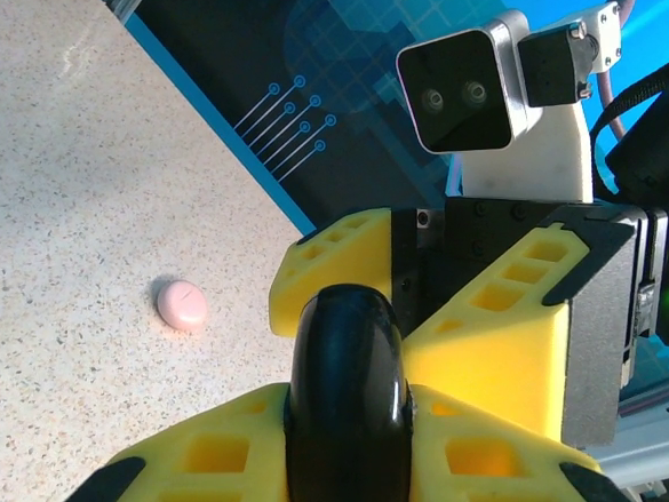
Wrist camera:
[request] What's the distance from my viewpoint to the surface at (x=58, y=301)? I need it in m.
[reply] That's 0.347 meters.
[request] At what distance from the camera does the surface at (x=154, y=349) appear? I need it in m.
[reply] The surface at (x=154, y=349) sits about 0.389 meters away.
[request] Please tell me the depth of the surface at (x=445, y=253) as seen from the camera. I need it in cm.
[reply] The depth is 18.4 centimeters.
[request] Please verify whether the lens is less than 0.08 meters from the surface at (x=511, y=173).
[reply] No.
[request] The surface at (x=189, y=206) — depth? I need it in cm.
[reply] It's about 52.5 centimeters away.
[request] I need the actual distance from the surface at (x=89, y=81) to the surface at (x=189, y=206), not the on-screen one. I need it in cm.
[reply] approx 18.0 centimeters
